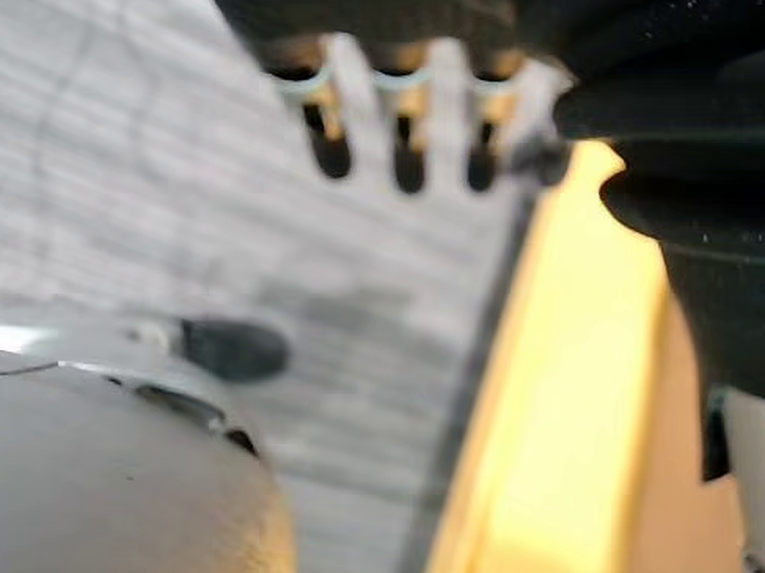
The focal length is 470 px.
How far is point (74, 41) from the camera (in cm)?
50.4
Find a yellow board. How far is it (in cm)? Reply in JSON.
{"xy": [530, 547], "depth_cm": 41.2}
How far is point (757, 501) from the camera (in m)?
0.076
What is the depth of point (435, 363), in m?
0.617
